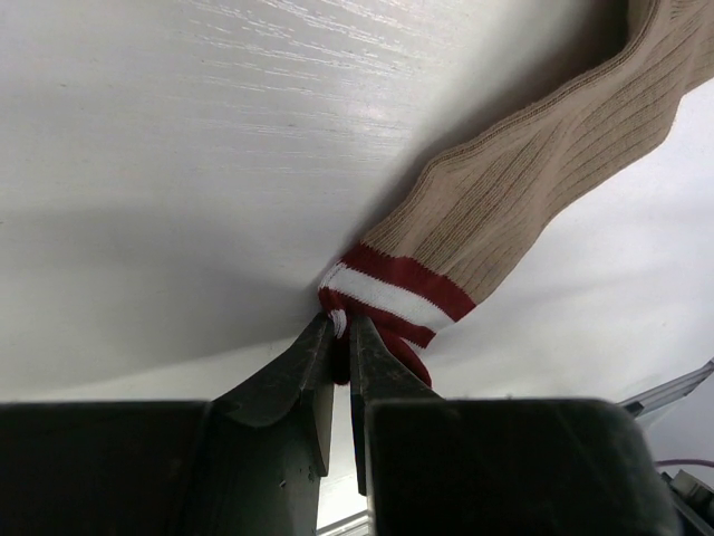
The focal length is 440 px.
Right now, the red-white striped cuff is 2.8cm from the gripper tips.
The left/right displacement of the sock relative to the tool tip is 4.7cm right.
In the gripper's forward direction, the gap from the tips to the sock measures 2.9cm.
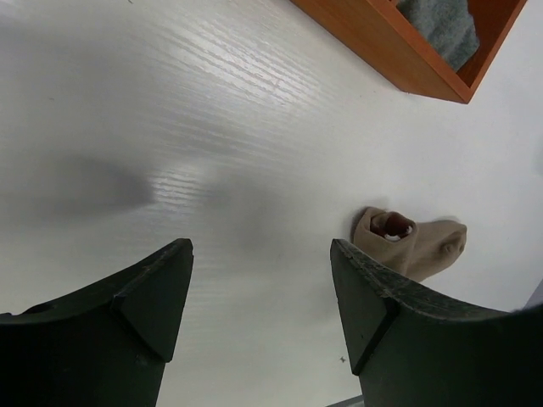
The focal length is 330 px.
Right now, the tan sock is 23.2cm from the gripper tips.
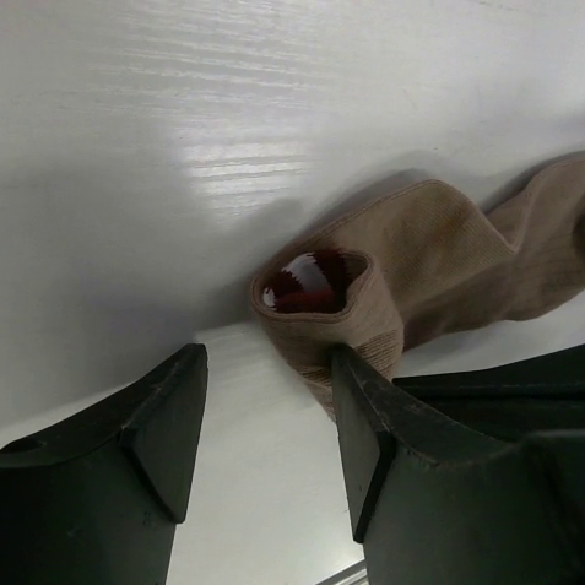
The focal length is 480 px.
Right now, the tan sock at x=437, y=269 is 7.1cm from the gripper tips.
